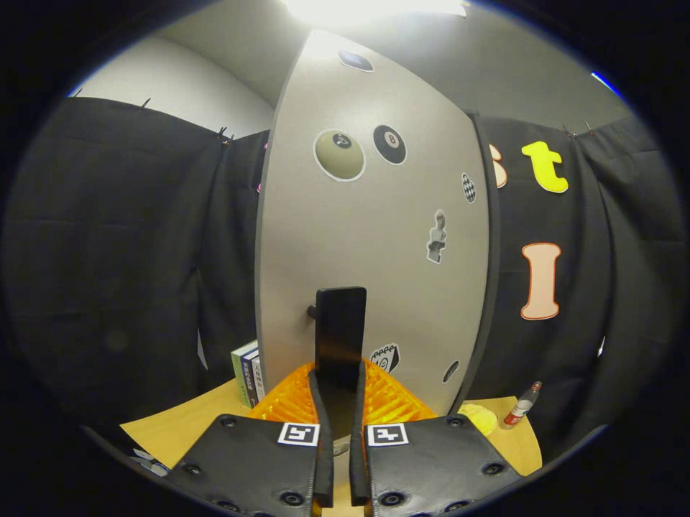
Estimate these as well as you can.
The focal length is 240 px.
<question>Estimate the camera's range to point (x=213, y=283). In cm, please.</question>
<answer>74.6cm.</answer>
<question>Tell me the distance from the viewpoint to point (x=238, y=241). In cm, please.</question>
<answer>77.7cm.</answer>
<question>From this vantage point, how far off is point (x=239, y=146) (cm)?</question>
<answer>80.8cm.</answer>
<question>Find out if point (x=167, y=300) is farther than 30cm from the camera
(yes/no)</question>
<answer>Yes.</answer>
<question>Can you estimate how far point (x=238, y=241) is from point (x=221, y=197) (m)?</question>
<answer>0.209m.</answer>
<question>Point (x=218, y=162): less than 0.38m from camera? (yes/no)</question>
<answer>No.</answer>
